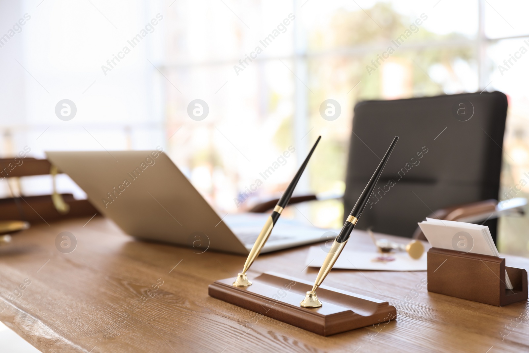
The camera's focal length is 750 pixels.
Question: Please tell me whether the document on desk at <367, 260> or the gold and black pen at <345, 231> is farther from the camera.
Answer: Farther: the document on desk

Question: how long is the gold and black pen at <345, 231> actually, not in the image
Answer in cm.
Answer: I'd say 17.8 cm.

